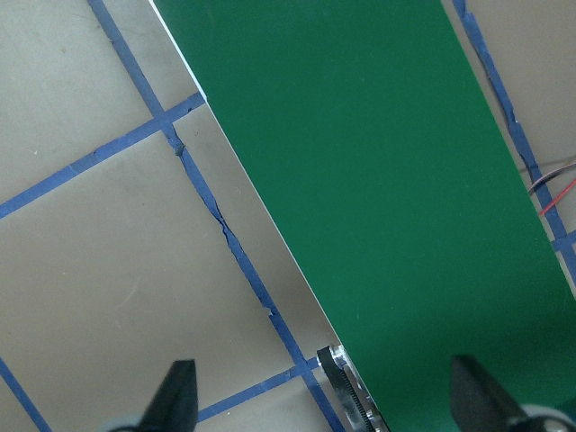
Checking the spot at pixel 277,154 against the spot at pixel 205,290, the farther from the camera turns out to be the spot at pixel 205,290.
